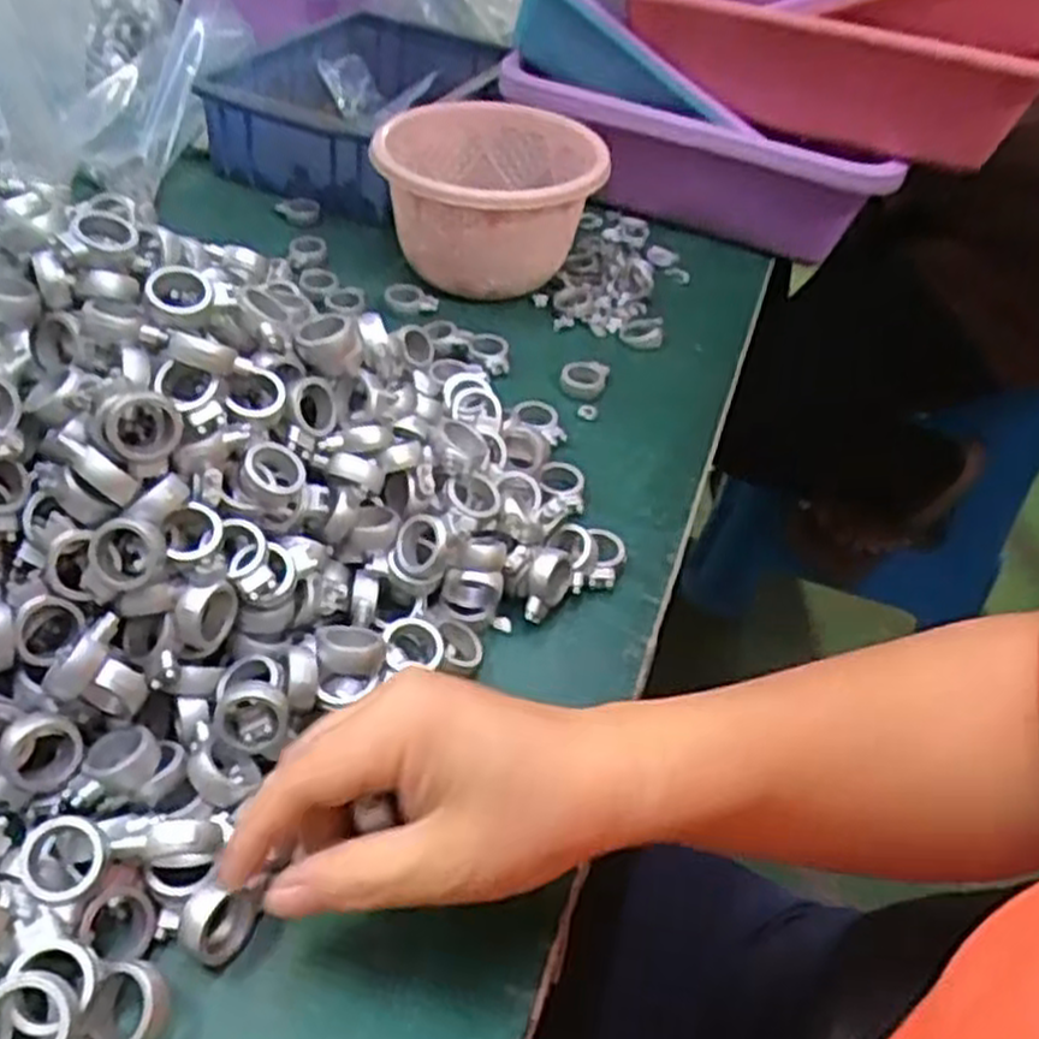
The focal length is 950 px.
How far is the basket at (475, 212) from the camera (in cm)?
61.2
